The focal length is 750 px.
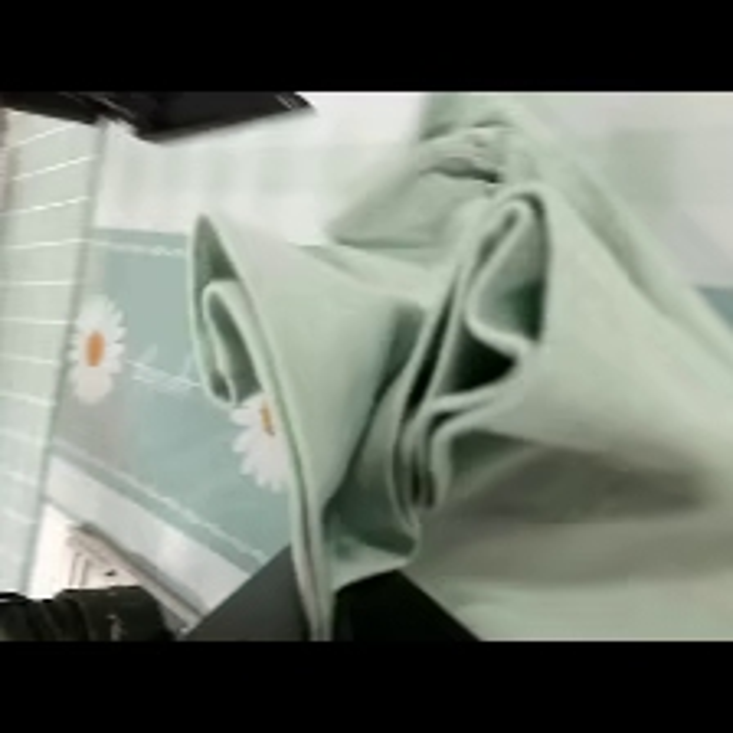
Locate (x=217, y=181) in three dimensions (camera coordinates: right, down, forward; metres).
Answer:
(-0.093, -0.208, 0.690)

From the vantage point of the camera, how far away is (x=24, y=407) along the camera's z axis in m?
0.92

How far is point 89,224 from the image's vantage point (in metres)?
0.86

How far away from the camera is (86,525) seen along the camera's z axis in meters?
0.78

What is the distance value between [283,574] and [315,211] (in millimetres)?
465

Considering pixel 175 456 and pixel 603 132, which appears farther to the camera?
pixel 175 456

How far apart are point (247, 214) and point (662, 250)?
36.6 centimetres

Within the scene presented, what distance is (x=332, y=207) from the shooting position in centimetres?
57.2

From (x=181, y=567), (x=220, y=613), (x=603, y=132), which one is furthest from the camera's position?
(x=181, y=567)

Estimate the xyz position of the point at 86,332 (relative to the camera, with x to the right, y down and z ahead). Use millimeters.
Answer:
(-257, -84, 834)

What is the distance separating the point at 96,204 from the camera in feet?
2.80

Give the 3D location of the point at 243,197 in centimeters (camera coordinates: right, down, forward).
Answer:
(-6.5, -18.4, 65.8)

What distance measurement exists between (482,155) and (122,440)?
45.8cm

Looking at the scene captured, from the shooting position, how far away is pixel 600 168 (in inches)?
16.64

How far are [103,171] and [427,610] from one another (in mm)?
817

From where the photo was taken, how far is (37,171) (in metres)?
0.98

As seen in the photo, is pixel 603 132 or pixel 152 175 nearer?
pixel 603 132

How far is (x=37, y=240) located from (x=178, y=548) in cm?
50.0

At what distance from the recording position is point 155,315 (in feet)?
2.42

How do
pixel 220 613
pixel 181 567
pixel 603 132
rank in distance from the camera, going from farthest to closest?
pixel 181 567, pixel 603 132, pixel 220 613

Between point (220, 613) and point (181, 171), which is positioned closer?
point (220, 613)

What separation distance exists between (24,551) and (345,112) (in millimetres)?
613

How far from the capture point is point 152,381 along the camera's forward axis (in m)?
0.73
